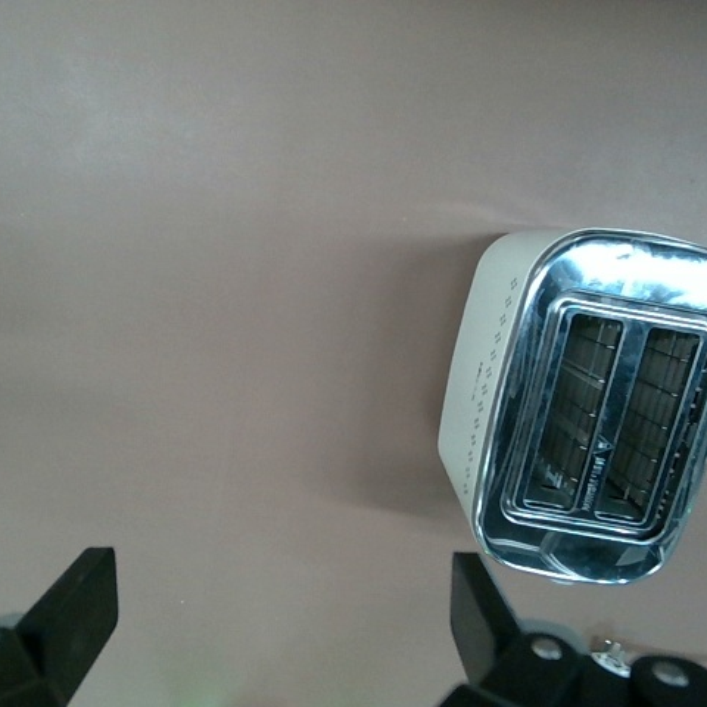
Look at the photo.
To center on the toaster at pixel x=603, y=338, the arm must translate right.
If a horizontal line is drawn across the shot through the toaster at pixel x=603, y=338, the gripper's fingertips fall below it.
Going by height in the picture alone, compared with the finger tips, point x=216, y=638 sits lower.
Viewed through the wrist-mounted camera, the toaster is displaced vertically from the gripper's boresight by 4.6 centimetres up.
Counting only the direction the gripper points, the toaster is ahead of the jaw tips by 22.8 centimetres.
